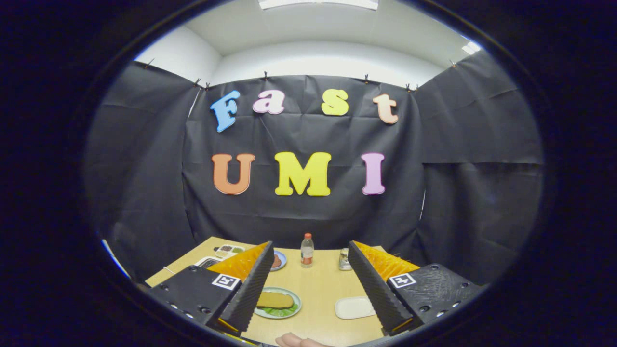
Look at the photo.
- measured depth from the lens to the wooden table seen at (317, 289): 47 centimeters
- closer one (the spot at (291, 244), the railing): Not in view
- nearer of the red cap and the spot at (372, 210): The red cap
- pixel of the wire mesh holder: Not in this picture
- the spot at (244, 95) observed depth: 94 centimeters
